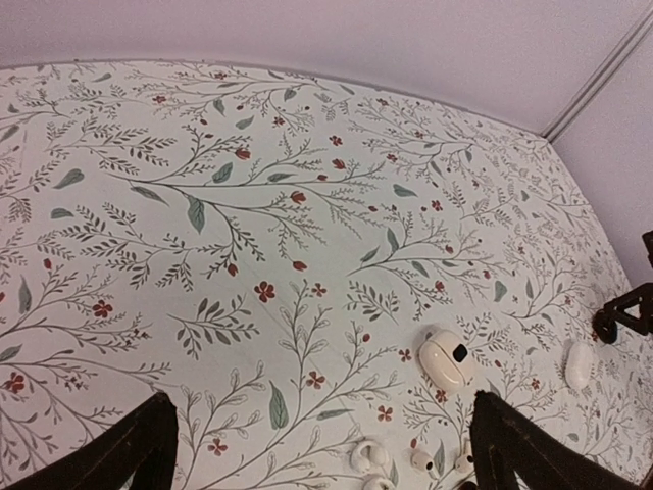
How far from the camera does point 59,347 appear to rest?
190 millimetres

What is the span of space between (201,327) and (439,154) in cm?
38.4

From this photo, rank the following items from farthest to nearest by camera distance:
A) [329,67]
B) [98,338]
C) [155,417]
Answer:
[329,67] → [98,338] → [155,417]

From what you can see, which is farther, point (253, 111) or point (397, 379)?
point (253, 111)

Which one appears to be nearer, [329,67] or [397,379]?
[397,379]

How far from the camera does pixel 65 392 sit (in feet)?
0.578

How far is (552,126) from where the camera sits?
706 mm

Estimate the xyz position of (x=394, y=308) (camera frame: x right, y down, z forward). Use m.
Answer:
(0.063, 0.061, 0.302)

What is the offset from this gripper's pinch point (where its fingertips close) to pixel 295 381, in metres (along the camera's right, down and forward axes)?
(-0.021, 0.051, 0.146)

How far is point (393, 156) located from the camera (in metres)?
0.421

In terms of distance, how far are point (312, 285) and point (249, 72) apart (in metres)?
0.307

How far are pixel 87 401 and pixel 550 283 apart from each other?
522mm

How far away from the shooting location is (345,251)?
31.7 cm

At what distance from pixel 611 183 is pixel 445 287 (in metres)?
0.610

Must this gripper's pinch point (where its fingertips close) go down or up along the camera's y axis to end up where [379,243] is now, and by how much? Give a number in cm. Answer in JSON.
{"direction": "up", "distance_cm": 4.9}

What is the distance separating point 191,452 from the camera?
18.8cm

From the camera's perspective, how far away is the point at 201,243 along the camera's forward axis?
27.3cm

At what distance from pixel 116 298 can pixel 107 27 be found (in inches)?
14.34

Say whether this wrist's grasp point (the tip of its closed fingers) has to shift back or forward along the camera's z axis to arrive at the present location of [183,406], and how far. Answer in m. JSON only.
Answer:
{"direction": "forward", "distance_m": 0.110}

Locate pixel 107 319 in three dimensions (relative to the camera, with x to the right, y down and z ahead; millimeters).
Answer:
(-156, 57, 215)

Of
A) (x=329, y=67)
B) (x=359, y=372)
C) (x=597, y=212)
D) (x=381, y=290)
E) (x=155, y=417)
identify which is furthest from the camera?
(x=597, y=212)

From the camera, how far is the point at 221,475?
187mm

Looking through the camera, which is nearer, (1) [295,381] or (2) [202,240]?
(1) [295,381]

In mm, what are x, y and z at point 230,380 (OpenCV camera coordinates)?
(-65, 98, 224)

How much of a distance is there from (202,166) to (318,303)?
169 millimetres

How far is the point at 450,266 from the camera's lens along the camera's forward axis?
0.353 meters

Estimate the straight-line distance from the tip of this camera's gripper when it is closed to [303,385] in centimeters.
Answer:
15.7
